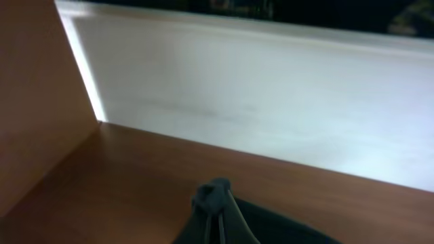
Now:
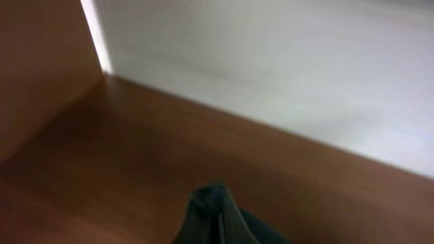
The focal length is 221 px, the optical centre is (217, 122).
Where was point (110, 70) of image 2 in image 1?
[104, 118]
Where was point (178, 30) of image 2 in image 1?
[164, 78]
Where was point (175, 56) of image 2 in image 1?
[164, 100]
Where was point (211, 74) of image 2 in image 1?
[198, 112]
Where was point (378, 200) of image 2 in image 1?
[371, 216]
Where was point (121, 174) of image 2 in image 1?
[119, 218]
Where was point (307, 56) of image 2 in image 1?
[281, 89]
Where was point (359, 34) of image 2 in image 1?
[321, 66]
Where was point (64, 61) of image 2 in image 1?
[61, 115]
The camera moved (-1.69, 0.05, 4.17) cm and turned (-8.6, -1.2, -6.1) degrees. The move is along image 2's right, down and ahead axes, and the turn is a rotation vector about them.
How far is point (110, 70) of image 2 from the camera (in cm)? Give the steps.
In image 1: (104, 118)
Lens distortion: small
Without the rotation = (104, 118) rotated by (8.6, 1.2, 6.1) degrees = (111, 73)
Parallax in y = 73 − 70 = 3 px, too small to triangulate
Estimated depth ≈ 75.4 cm
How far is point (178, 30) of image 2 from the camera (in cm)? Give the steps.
In image 1: (164, 78)
Lens distortion: small
Without the rotation = (164, 78) rotated by (8.6, 1.2, 6.1) degrees = (174, 37)
Parallax in y = 37 − 30 = 7 px, too small to triangulate
Estimated depth ≈ 56.2 cm
